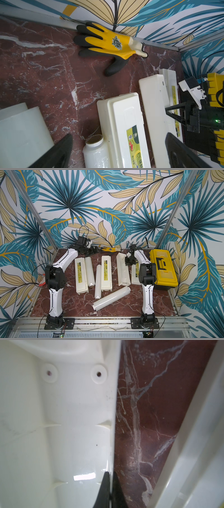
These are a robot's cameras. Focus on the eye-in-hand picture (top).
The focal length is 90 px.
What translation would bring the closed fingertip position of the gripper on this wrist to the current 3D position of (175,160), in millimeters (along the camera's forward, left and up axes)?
(-18, -47, -11)

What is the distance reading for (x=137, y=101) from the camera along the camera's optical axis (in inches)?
8.54

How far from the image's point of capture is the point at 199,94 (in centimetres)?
25.9

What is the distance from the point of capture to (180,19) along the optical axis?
335 mm

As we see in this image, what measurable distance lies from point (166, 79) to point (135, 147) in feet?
1.055

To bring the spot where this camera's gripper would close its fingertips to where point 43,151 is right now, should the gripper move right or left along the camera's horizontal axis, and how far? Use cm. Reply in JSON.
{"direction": "left", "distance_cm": 11.4}

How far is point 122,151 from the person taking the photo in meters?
0.185

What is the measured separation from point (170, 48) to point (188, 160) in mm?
628

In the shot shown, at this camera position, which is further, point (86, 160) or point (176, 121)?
point (176, 121)

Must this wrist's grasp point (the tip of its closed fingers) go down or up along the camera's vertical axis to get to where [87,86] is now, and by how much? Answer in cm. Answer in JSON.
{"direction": "up", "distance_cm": 4.3}

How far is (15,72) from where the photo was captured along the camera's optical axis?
0.192m

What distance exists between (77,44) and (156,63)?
0.350 metres

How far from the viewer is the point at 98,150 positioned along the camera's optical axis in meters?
0.199

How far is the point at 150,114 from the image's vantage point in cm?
32.4

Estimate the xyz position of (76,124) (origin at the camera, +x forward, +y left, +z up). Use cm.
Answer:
(23.3, 8.5, -9.0)

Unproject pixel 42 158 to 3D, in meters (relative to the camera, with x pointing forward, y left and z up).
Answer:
(0.068, 0.047, -0.048)

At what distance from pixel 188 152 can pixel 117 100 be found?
13.8 centimetres

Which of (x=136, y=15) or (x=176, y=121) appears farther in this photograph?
(x=176, y=121)

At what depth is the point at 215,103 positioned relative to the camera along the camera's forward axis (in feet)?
1.201

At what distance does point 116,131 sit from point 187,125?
0.761 ft

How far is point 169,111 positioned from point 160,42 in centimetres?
35.1

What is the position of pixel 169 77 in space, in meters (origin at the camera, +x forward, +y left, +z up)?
(0.411, -0.263, 0.030)

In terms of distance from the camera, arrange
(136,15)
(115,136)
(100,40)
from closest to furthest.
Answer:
1. (115,136)
2. (100,40)
3. (136,15)

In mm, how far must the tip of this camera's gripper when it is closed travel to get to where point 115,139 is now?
111

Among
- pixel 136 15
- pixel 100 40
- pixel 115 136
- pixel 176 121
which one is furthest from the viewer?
pixel 176 121

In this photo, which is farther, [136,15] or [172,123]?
[172,123]

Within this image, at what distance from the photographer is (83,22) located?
28.3 cm
